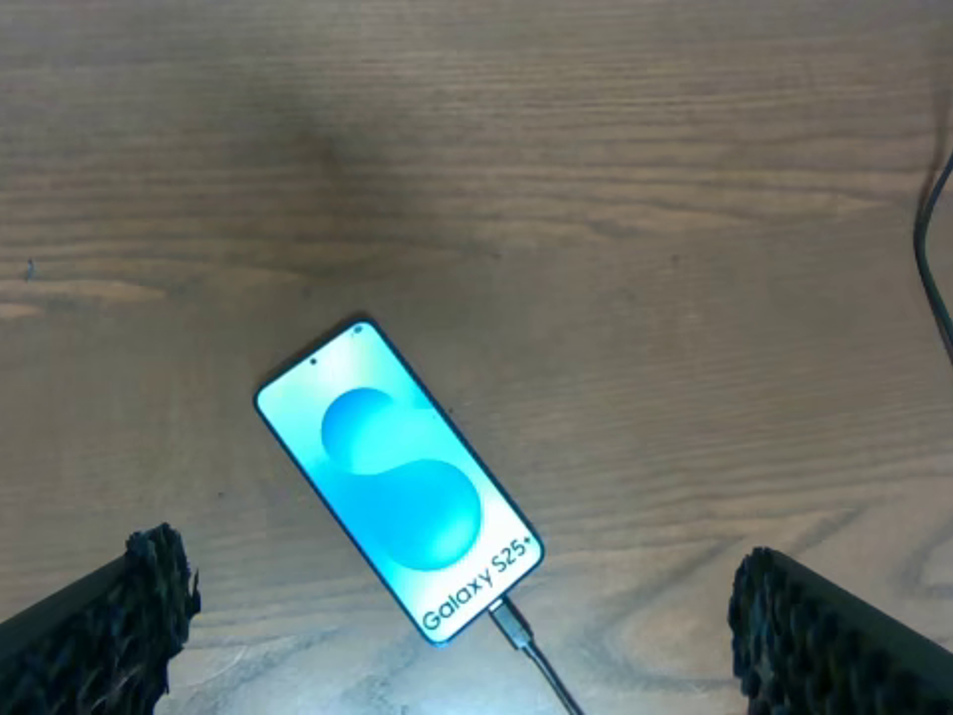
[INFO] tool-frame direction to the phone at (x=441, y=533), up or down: down
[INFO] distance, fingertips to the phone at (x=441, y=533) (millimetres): 230
